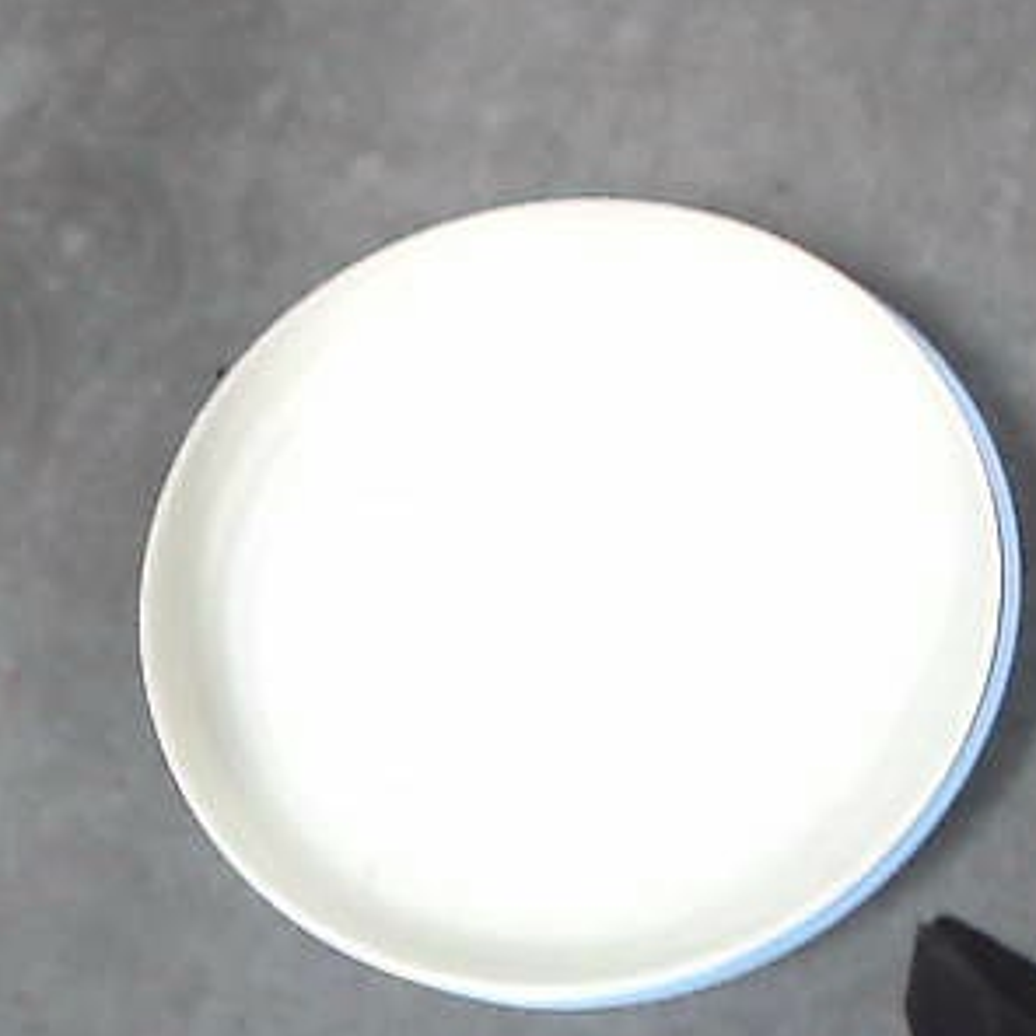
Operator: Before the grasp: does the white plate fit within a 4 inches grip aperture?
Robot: No.
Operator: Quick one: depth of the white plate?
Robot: Approximately 15.6 inches.
